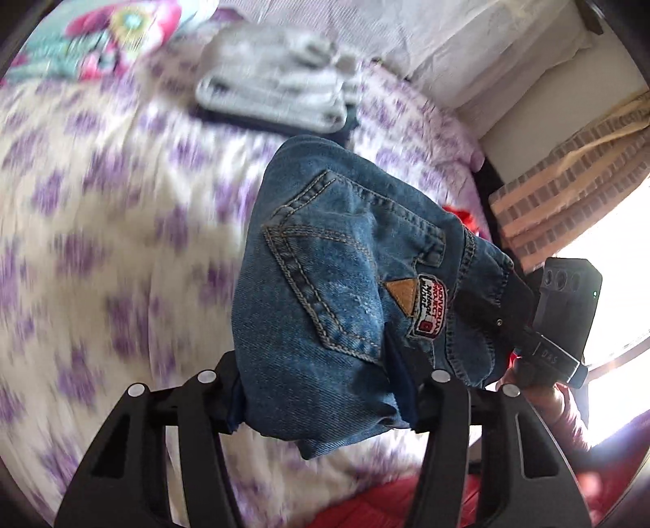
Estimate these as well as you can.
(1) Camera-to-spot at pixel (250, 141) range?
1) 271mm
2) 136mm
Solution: 1
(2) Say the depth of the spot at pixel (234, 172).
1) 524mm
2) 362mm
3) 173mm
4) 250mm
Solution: 4
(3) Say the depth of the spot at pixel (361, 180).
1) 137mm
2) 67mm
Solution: 1
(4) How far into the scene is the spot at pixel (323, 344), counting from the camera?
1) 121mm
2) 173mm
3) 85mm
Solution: 3
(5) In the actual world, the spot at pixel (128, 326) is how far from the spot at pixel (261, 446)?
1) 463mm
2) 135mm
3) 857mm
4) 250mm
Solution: 2
